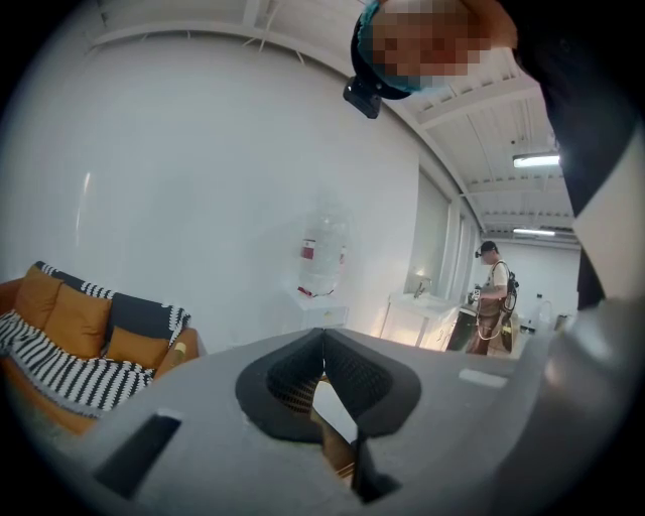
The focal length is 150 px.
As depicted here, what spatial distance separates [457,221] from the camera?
2.418m

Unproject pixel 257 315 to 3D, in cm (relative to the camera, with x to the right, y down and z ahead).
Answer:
(-40.4, 38.3, 87.1)

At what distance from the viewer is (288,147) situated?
0.859m

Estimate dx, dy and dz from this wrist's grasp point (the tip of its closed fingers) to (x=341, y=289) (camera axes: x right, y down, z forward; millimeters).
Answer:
(134, 212, 1022)

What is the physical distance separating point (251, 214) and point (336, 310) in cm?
71.5

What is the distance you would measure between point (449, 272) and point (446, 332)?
5.073ft

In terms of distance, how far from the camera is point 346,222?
2.730 ft

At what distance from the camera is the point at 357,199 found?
1130mm

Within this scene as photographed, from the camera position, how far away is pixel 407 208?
1.467 m

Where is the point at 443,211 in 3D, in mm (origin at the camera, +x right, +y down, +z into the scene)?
(2315, -834, 2395)

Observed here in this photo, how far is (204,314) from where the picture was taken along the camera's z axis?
72.6 cm

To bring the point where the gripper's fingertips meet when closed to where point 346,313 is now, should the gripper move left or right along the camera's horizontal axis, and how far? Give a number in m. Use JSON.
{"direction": "right", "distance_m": 0.125}

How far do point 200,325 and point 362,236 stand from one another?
1.277 metres

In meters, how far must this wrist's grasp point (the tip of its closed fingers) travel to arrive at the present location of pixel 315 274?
0.656

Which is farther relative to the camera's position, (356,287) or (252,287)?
(356,287)

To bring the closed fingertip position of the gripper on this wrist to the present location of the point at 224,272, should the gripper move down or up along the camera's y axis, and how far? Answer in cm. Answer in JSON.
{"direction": "down", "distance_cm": 4.7}

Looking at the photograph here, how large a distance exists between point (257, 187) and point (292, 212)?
0.840 ft

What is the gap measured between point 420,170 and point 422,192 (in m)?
0.377

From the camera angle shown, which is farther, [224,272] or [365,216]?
[365,216]

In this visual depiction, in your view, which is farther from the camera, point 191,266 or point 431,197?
point 431,197

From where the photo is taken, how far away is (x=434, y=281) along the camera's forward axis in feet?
7.850

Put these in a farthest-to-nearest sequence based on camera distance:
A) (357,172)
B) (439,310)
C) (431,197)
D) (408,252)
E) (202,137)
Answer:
(431,197) → (408,252) → (439,310) → (357,172) → (202,137)

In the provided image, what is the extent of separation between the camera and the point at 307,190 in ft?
3.109

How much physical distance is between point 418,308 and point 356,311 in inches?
22.48

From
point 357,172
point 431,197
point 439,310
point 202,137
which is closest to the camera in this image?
point 202,137

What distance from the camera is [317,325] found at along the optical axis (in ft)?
2.374

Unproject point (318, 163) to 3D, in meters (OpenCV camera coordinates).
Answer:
(-0.023, -0.630, 0.961)
